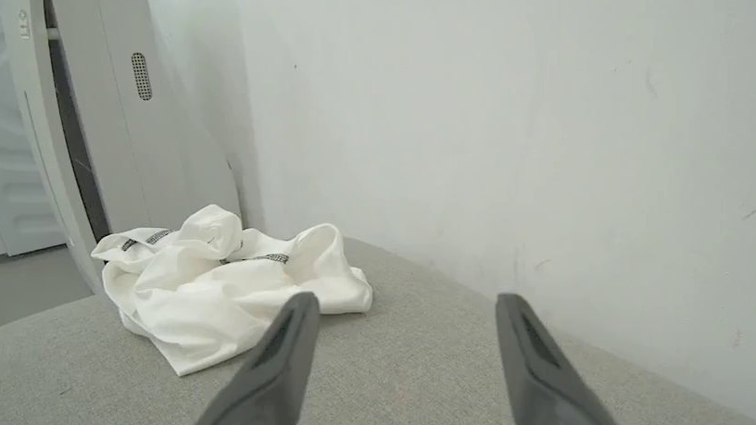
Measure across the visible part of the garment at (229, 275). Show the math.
Real size ≈ 19.6 cm
Edge pixels: (119, 314), (341, 236)
Size in pixels = √((341 - 119)² + (314 - 236)²) = 235 px
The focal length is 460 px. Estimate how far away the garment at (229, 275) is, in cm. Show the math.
Depth = focal length × real size / size in pixels = 460 × 19.6 / 235 = 38.4 cm
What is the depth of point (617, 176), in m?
0.498
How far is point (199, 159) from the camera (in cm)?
103.6
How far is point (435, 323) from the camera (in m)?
0.430
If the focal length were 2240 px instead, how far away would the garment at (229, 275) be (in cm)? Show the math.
Depth = focal length × real size / size in pixels = 2240 × 19.6 / 235 = 186.8 cm
